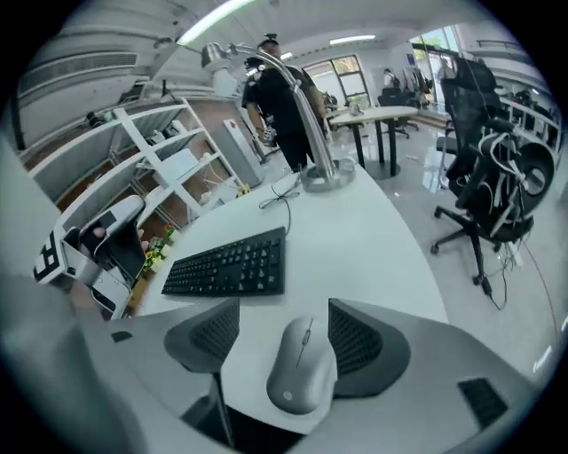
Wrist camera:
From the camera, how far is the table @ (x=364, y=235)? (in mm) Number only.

191

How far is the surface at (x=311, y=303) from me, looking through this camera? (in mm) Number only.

163

